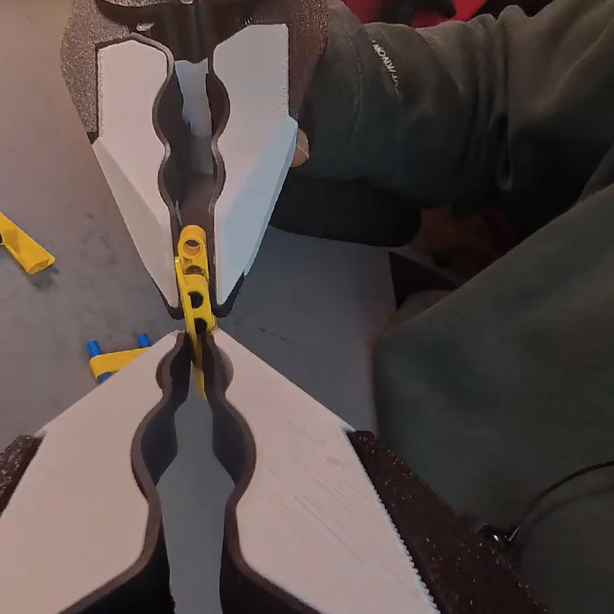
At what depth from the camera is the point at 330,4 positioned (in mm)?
330

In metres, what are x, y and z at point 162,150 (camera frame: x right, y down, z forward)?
(-0.046, -0.047, 0.162)

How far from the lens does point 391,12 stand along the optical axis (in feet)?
3.361

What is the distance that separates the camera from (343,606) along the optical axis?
6.4 cm

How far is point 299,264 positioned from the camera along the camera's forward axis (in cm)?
33.1

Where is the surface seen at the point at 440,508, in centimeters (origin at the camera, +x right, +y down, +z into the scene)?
(2.0, 3.2, 8.3)

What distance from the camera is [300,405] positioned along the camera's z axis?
0.103 meters

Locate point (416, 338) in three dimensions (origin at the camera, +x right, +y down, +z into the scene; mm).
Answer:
(59, 21, 314)

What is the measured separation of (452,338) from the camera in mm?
303

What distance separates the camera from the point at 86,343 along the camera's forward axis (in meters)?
0.203

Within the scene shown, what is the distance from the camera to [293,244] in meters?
0.338

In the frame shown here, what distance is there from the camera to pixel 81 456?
0.081 m
